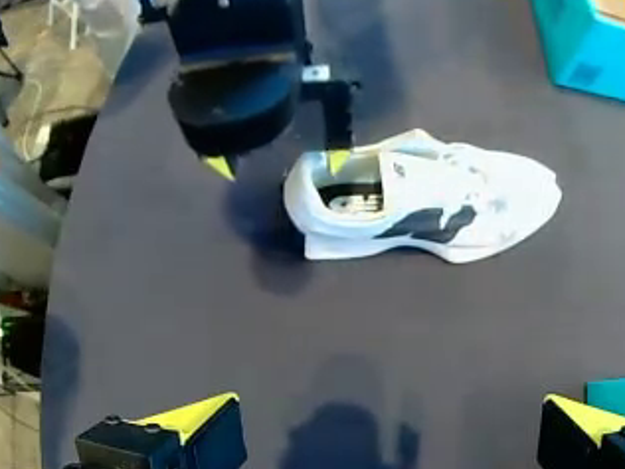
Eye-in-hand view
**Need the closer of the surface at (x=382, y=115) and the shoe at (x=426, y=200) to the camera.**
The nearer one is the shoe at (x=426, y=200).

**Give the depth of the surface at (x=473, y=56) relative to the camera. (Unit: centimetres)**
I'd say 51.5 centimetres.

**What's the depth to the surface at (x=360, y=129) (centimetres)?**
Depth: 48.6 centimetres.

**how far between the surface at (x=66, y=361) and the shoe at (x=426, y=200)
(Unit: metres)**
~0.447 metres

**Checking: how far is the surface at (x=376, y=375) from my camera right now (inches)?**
Estimated at 15.5 inches.

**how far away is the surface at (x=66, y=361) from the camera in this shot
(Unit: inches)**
Depth: 16.8 inches.

